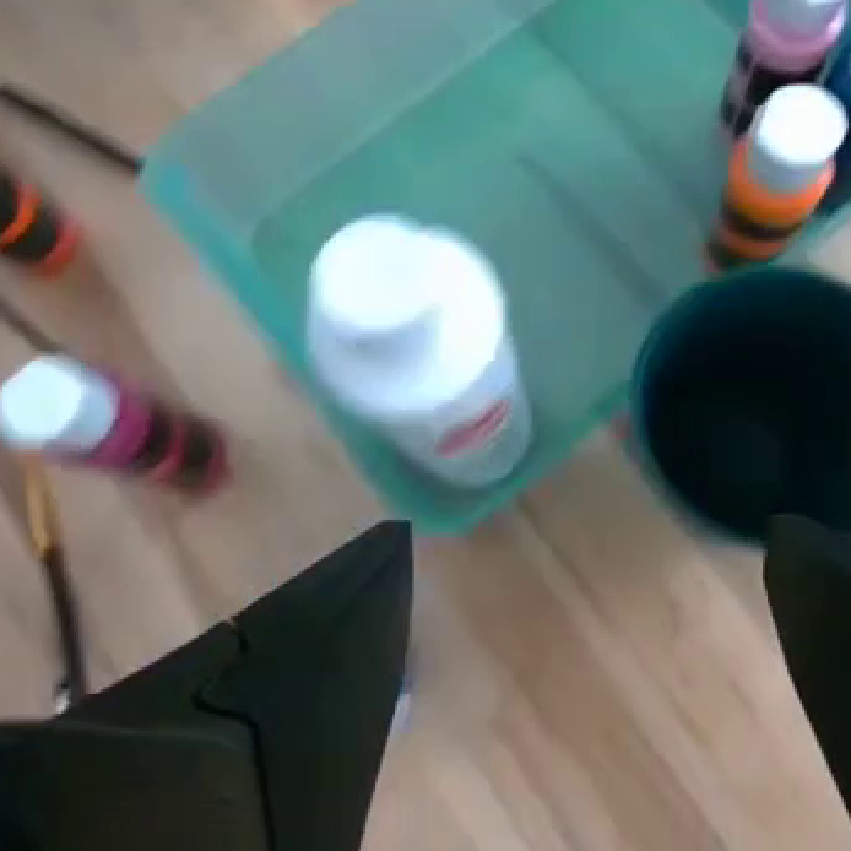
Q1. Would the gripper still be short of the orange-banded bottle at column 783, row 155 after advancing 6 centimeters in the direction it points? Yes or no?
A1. Yes.

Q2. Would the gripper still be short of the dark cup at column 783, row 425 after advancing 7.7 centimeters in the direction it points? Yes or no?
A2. Yes.

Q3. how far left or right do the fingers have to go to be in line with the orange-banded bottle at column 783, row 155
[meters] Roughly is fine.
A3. 0.07 meters to the right.

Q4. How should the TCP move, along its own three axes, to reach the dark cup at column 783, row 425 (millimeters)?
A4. 88 millimeters to the right, then 56 millimeters down, then 189 millimeters forward.

